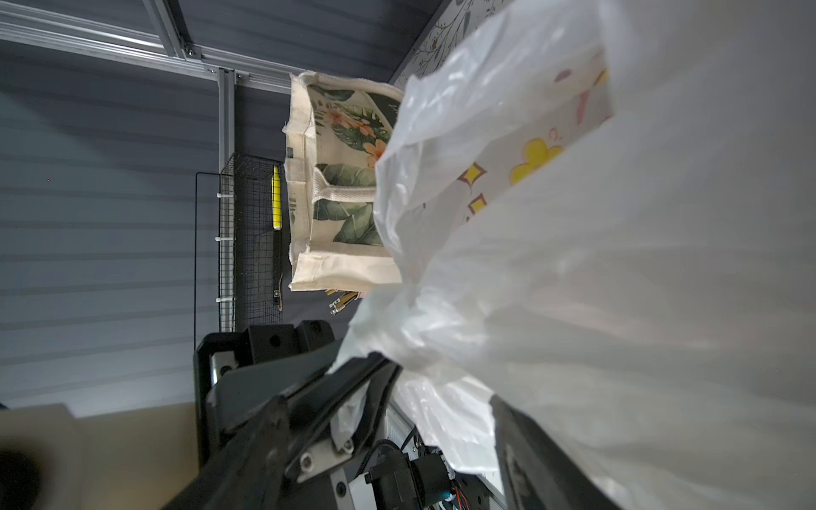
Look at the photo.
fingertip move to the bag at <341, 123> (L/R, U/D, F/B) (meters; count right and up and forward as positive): -0.05, 0.06, 0.29
